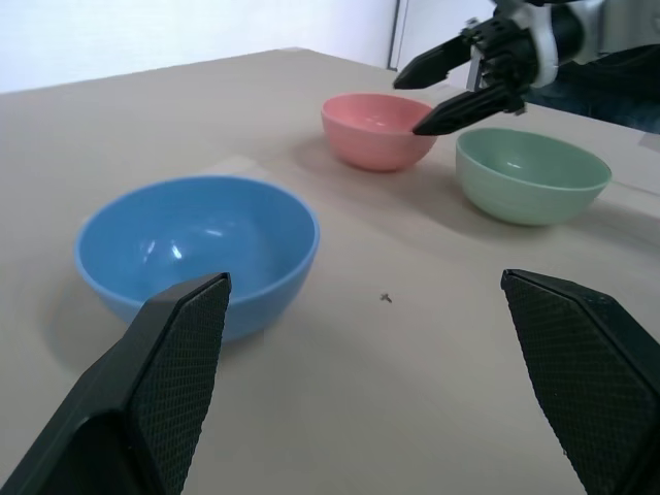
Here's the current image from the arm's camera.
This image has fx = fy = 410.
> How wide is the green bowl located at 533,173, for grasping purposes (centimeters)? Number only.
11.3
